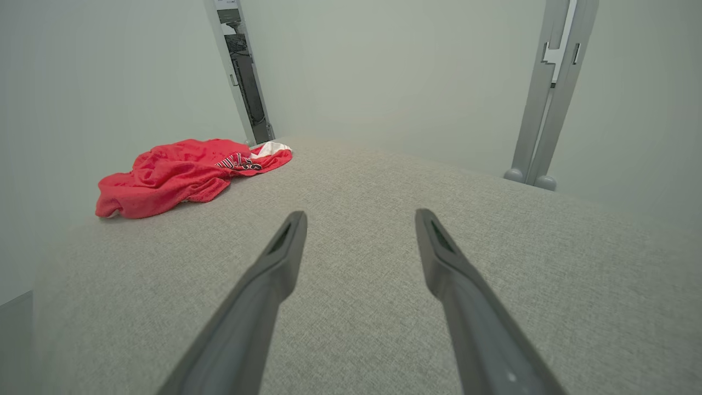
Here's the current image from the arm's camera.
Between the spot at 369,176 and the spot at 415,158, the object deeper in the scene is the spot at 415,158.
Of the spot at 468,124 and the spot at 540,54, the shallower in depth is the spot at 540,54.
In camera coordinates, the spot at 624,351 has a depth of 155 millimetres.
